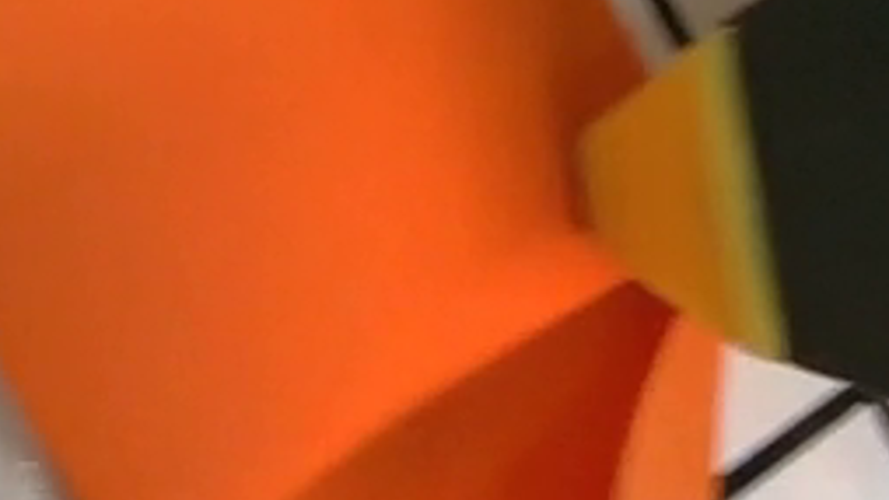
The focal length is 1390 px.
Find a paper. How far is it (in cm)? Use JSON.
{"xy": [194, 131], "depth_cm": 16.6}
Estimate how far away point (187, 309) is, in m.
0.162
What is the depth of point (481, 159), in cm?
17.7
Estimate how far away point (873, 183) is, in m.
0.132
